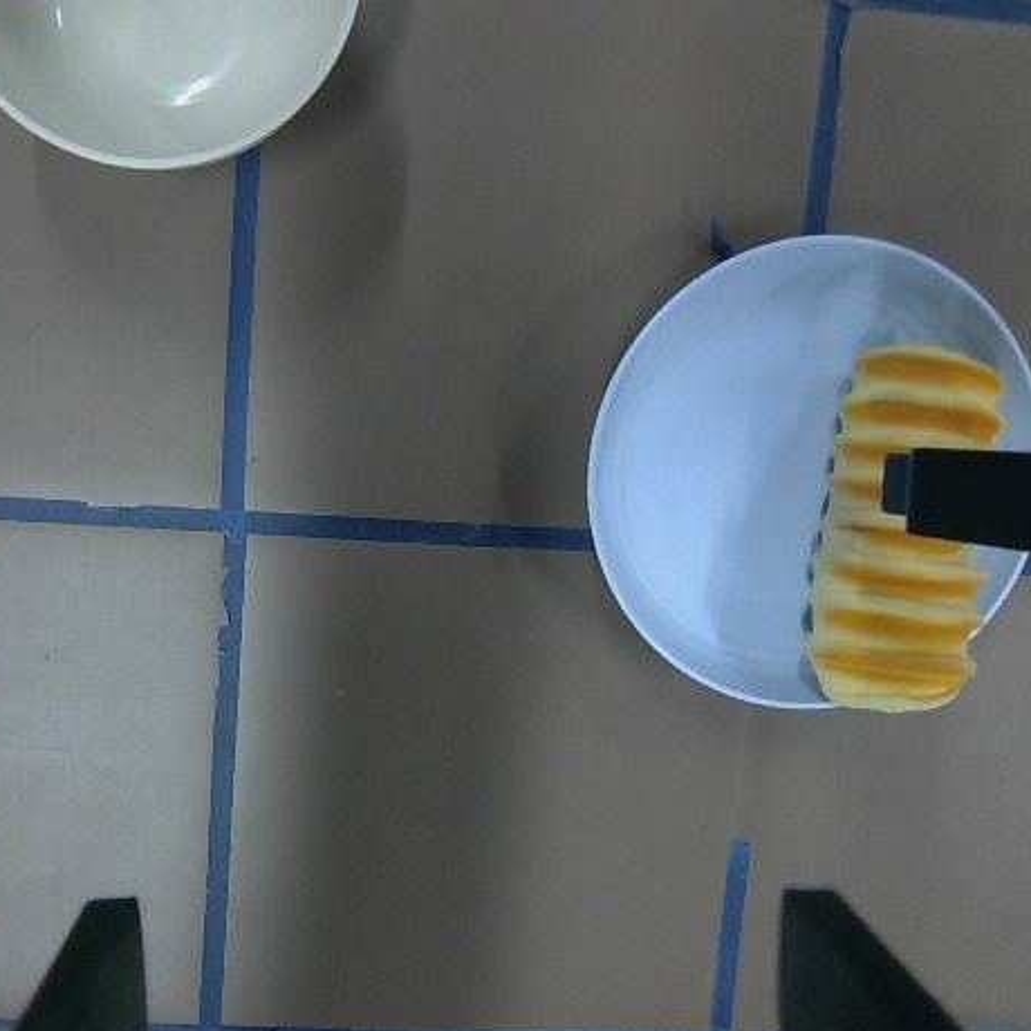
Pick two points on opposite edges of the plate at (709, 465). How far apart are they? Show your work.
True span ≈ 19.5 cm
Edges: (642, 633), (943, 265)
Span in the image = sqrt((943 - 642)^2 + (633 - 265)^2) = 475 px
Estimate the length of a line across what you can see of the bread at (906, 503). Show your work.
True span ≈ 14.8 cm
Edges: (883, 708), (924, 348)
Span in the image = sqrt((924 - 883)^2 + (708 - 348)^2) = 362 px
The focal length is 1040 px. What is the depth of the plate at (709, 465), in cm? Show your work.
Depth = focal length * true span / span in the image = 1040 * 19.5 / 475 = 42.7 cm
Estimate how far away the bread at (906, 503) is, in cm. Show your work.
Depth = focal length * true span / span in the image = 1040 * 14.8 / 362 = 42.5 cm
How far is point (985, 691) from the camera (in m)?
0.48
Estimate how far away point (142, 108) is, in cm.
42.1
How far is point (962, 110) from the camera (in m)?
0.45
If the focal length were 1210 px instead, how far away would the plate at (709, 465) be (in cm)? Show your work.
Depth = focal length * true span / span in the image = 1210 * 19.5 / 475 = 49.7 cm
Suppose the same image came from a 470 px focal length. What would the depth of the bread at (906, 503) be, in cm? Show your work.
Depth = focal length * true span / span in the image = 470 * 14.8 / 362 = 19.2 cm
